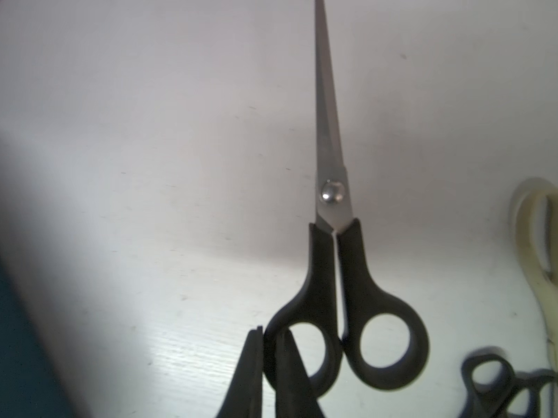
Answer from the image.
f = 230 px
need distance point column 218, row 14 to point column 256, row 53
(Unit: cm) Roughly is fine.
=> approx 4 centimetres
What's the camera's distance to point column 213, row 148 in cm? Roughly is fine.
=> It's roughly 17 centimetres from the lens.
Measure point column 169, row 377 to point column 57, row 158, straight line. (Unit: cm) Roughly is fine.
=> The distance is about 17 centimetres.
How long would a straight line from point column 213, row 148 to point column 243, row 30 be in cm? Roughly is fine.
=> 9 centimetres
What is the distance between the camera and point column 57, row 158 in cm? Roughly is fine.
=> Depth: 16 centimetres.
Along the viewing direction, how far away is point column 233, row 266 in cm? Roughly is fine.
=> Roughly 16 centimetres from the viewpoint.
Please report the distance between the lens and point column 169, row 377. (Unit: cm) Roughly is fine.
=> Its depth is about 16 centimetres.
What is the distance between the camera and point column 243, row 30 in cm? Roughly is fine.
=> 17 centimetres from the camera.
